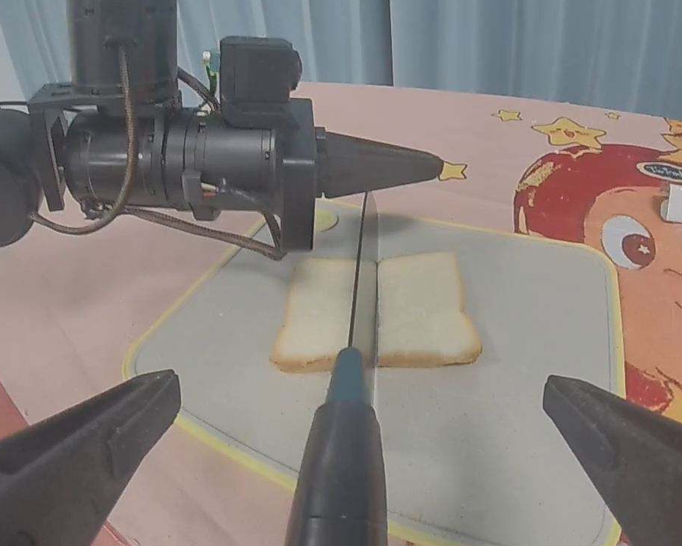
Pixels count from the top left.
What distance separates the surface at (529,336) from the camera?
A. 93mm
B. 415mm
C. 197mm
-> C
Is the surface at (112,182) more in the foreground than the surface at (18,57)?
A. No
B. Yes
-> B
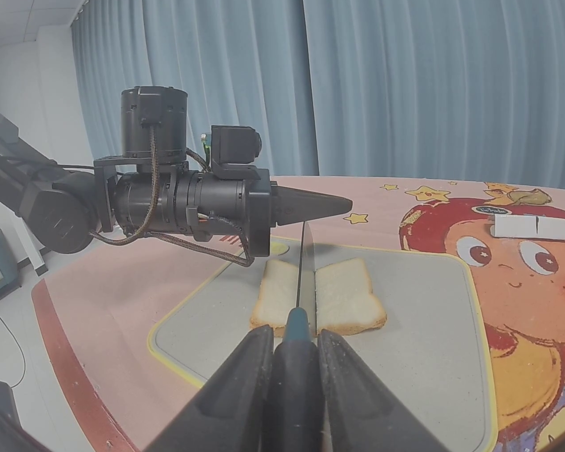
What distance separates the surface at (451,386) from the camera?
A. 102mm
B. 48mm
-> A
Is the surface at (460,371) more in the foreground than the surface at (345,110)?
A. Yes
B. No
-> A
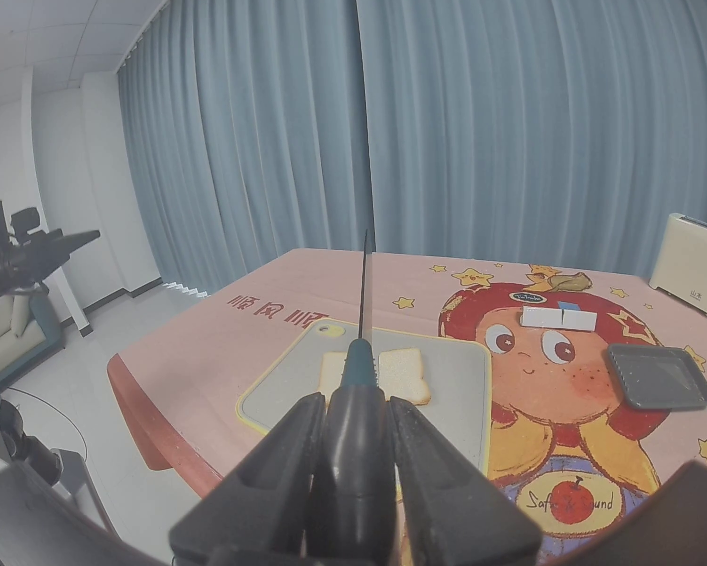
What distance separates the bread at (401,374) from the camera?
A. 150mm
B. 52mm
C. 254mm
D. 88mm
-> C
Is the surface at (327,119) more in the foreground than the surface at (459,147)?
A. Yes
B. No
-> B
